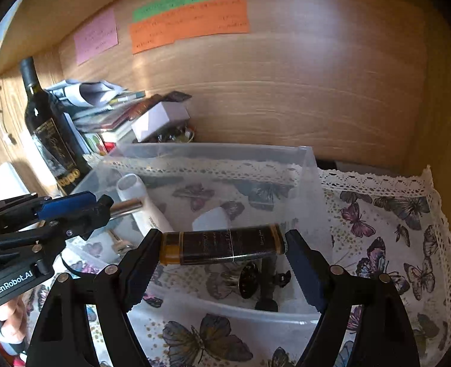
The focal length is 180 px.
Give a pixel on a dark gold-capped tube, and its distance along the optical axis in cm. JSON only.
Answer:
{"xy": [225, 247], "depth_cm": 10.3}

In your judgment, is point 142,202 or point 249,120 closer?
point 142,202

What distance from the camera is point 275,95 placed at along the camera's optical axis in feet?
0.820

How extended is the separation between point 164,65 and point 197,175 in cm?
19.8

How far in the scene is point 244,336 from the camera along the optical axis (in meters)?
0.112

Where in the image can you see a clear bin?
(305, 167)

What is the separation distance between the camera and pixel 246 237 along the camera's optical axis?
0.353ft

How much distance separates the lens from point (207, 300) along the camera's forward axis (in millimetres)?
141

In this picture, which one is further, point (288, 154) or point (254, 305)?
point (288, 154)

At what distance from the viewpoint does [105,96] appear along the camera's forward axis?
0.256m

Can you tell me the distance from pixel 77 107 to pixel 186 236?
0.301 meters

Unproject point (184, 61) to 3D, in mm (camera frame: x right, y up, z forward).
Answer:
(-64, 196, 242)

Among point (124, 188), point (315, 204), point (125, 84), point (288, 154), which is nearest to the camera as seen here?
point (315, 204)

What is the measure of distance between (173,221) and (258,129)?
198mm

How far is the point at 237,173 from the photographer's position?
0.262 metres

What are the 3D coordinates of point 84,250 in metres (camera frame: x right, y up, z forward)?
(-0.187, -0.088, 0.180)

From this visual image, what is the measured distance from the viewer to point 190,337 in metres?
0.114

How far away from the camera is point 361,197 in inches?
8.05

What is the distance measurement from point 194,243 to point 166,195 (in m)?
0.158

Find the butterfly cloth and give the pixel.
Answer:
[391, 227]
